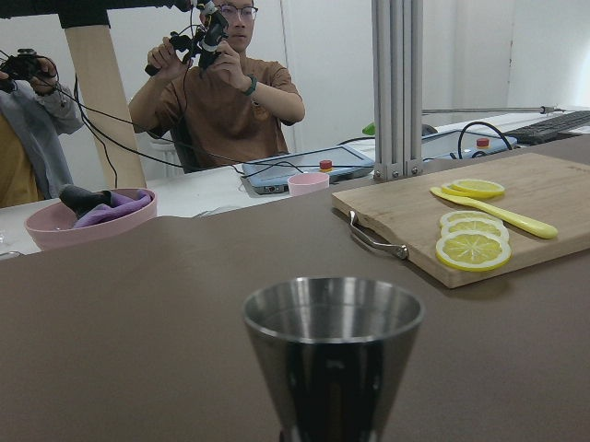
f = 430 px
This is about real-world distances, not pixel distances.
The spot at 91,305 and the spot at 255,370: distance? about 187 mm
The spot at 56,146 and the spot at 100,102: which of them is farther from the lens? the spot at 56,146
What depth does the camera see the spot at 91,305 at? about 384 mm
Estimate the distance from the camera to the spot at 255,370. about 284 mm
When you look at this picture and think about how far things are from the camera, which would you say is nearer, the spot at 550,155 or the spot at 213,78? the spot at 550,155
